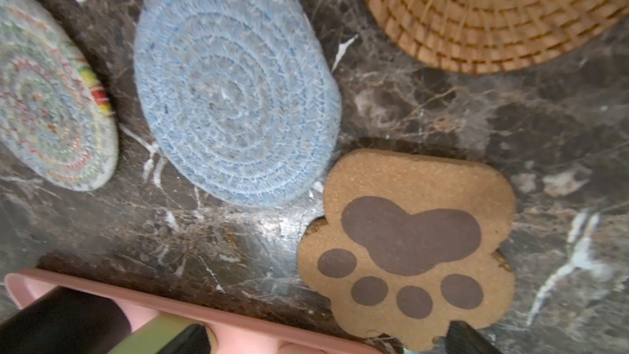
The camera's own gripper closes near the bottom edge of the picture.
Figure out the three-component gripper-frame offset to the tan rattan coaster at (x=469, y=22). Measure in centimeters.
right: 5.1, up: 10.0, forward: 4.4

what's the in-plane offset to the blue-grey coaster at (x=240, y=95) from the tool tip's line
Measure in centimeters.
left: 4.2, up: 7.4

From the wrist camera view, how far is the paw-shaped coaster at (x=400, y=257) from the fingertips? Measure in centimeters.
6.1

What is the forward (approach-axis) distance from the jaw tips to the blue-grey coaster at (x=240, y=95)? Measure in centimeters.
6.3

